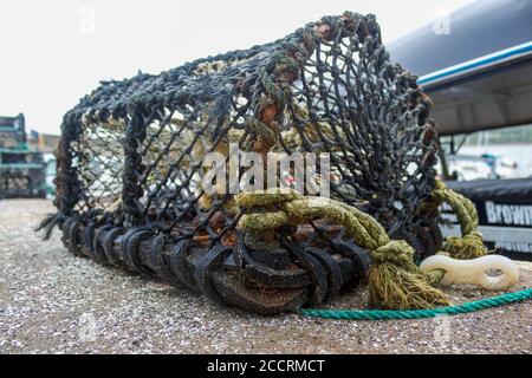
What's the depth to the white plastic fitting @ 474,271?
1.010 m
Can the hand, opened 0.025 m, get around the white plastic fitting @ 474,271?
nope
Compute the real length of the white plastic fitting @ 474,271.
0.155 m
